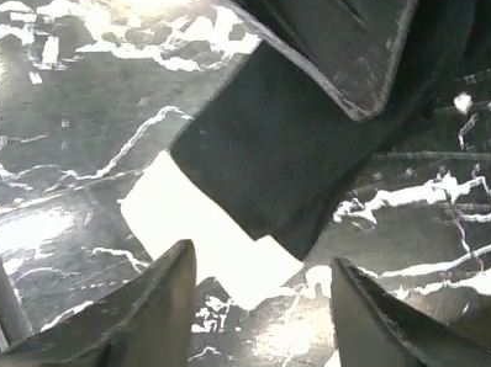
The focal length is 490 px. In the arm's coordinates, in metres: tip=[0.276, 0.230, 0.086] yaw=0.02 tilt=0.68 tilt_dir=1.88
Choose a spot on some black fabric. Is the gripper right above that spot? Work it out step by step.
Black fabric: pixel (272, 149)
Where the gripper would land: (289, 222)
Offset right in the picture ~ -0.007 m
Offset up in the picture ~ 0.030 m
Picture right, in the arm's axes = (cos(yaw), sin(yaw)) = (cos(0.02), sin(0.02)) = (1.000, 0.020)
Picture up, in the arm's axes = (-sin(yaw), cos(yaw)) = (-0.020, 1.000)
Move = offset right * picture right + offset up * picture up = -0.007 * (1.000, 0.020) + 0.030 * (-0.020, 1.000) = (-0.008, 0.030) m
New position = tip + move = (0.276, 0.230) + (-0.008, 0.030) = (0.268, 0.260) m
Length of the move = sqrt((-0.008)**2 + 0.030**2) = 0.031 m
Lined up (within 0.02 m)? 0.031 >= 0.02, so no
